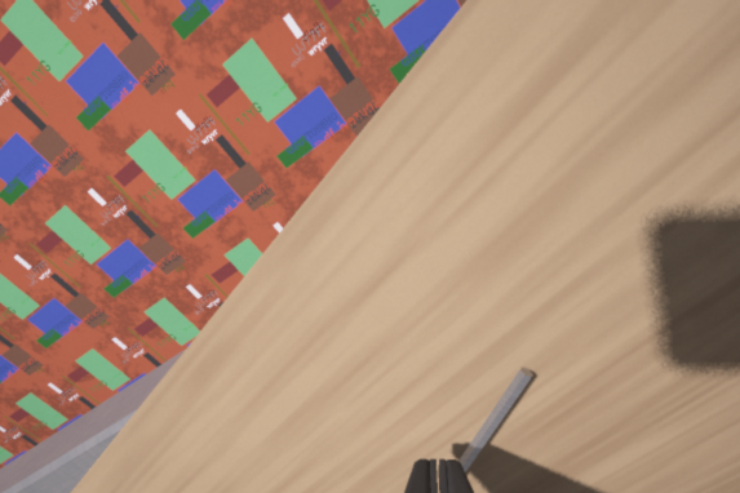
What's the straight-line gap from fingertip to the driver bit? Measure in cm. Answer in a sentence.

From the end effector fingertips to the driver bit it is 2.0 centimetres.

Does the direction the gripper faces take it within 3.3 centimetres of point (540, 208)? Reply YES or NO.

NO.

Point (598, 172): how far in front of the fingers, along the direction the hand points? Measure in cm. Answer in a sentence.

Measured along the approach axis, the fingertips are short of point (598, 172) by 1.5 centimetres.

What's the horizontal offset of point (598, 172) from the tool tip in this view? Measure in cm. Answer in a sentence.

Lining my fingers up with point (598, 172) takes a sideways move of 3.0 centimetres right.

Point (540, 208) — how far ahead of the fingertips along the approach axis? Measure in cm. Answer in a sentence.

Moving straight along its axis, the tool tip reaches the level of point (540, 208) after 1.5 centimetres.

